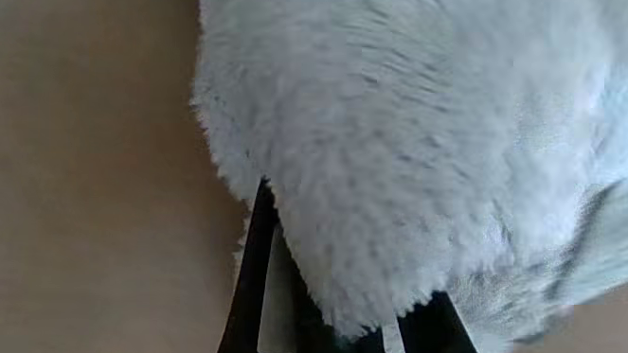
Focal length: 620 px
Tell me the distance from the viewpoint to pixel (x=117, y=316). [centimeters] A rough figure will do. 15
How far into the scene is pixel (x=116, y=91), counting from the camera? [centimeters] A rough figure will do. 14
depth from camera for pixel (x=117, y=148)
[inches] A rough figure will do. 6
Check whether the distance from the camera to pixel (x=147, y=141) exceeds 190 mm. no
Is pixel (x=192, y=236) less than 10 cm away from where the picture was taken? no
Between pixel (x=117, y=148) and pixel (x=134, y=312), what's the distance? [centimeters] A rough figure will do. 4
